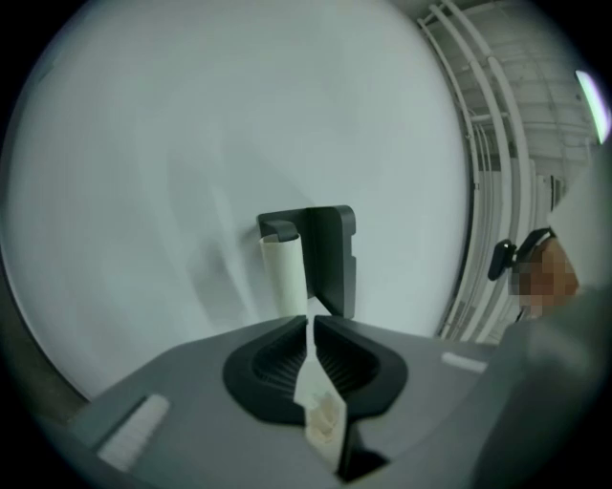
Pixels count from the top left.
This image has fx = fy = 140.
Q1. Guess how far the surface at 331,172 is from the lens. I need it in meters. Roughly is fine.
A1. Approximately 0.22 m.

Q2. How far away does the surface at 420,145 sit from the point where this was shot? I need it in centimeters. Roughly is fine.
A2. Approximately 28 cm.

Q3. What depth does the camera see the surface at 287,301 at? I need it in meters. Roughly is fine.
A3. Approximately 0.14 m.

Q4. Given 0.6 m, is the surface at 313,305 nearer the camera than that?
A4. Yes.

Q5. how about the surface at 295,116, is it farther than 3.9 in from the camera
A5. Yes.

